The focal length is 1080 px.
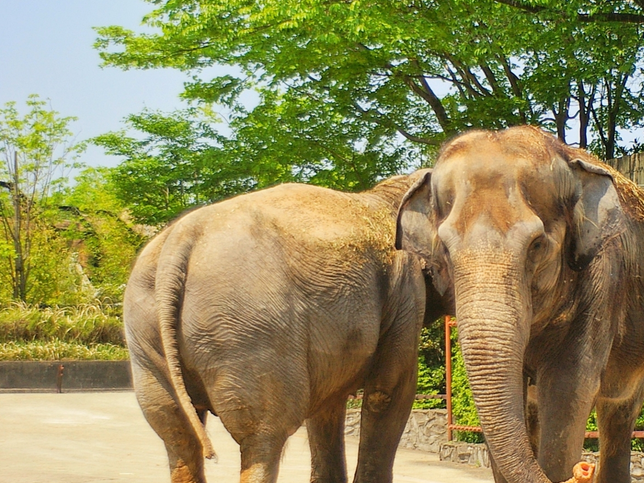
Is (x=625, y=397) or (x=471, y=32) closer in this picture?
(x=625, y=397)

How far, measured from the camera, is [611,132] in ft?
84.0

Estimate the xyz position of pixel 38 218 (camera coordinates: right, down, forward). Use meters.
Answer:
(-6.82, -0.55, 25.87)

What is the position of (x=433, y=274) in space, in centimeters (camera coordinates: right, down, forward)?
(61, 18, 595)

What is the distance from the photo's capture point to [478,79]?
80.8 ft

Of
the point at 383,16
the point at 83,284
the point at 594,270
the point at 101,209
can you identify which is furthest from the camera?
the point at 101,209

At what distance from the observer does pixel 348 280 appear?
6.30 meters

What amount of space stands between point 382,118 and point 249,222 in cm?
1607

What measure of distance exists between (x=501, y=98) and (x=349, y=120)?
3074 millimetres

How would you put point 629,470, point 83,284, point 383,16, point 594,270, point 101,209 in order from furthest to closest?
point 101,209, point 83,284, point 383,16, point 629,470, point 594,270

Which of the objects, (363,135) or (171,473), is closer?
(171,473)

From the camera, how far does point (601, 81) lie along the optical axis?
25.6 m

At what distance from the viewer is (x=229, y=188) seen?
22808 mm

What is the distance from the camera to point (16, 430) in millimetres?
12073

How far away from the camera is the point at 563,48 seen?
2003cm

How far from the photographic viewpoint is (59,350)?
19539mm

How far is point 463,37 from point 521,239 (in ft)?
47.9

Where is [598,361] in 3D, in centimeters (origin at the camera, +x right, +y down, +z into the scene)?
(148, 64, 580)

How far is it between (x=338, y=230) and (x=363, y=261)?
24 centimetres

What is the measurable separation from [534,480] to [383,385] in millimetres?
2075

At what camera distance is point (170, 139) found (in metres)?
24.5

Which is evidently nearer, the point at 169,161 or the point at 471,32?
the point at 471,32

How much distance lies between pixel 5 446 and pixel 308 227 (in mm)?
5833
